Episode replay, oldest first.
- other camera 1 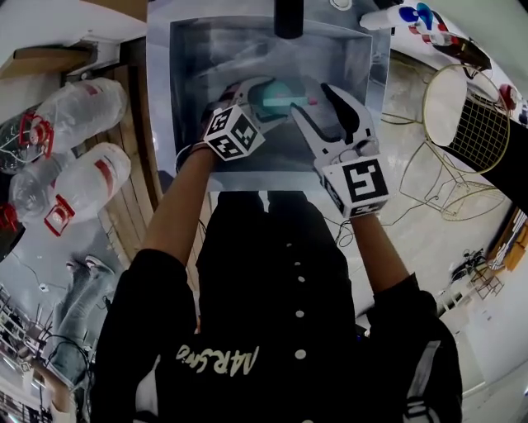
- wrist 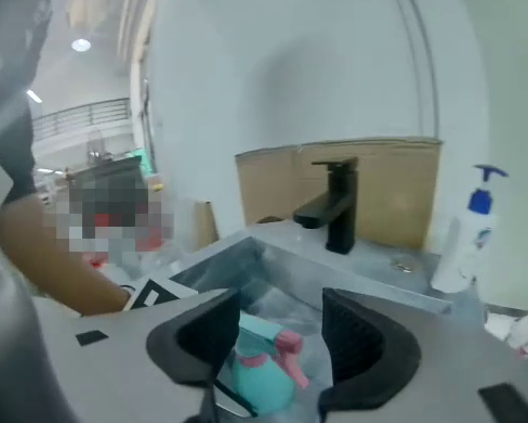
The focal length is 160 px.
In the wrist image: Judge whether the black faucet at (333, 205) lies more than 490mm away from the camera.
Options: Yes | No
No
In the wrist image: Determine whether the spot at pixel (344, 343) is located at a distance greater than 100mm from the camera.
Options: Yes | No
No
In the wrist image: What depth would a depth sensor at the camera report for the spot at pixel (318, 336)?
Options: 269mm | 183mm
269mm
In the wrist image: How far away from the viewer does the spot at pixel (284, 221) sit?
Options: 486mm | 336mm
486mm
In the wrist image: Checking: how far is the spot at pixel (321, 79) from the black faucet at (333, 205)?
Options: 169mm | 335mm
335mm
